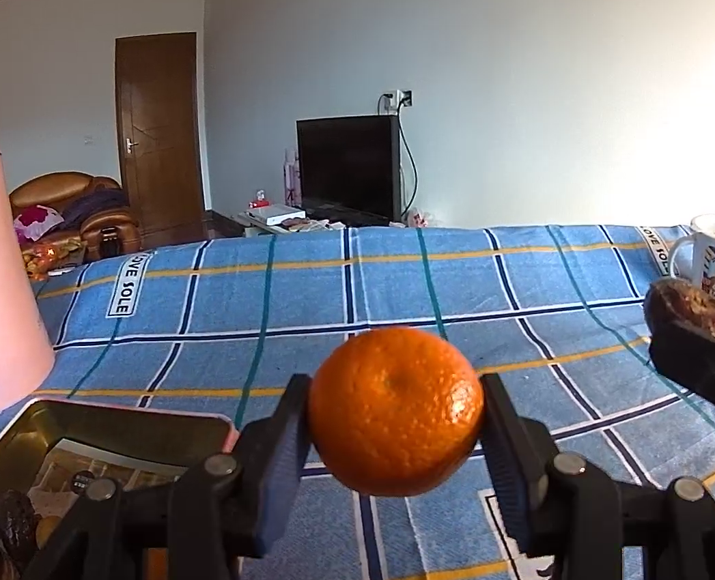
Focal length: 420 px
Relative to the camera, the point at (478, 187) sits at a depth of 147.7 centimeters.
Out of the point at (420, 310) and the point at (67, 461), the one further from the camera is the point at (420, 310).
Depth-wise, of the point at (692, 313) and the point at (207, 127), the nearer is the point at (692, 313).
The point at (332, 400) appears at a camera distance of 9.7 centimeters.
The depth of the point at (704, 162) is 80.2 centimeters.
The 3D distance between the point at (704, 162) and the point at (207, 127) comes to 415.2 centimeters.
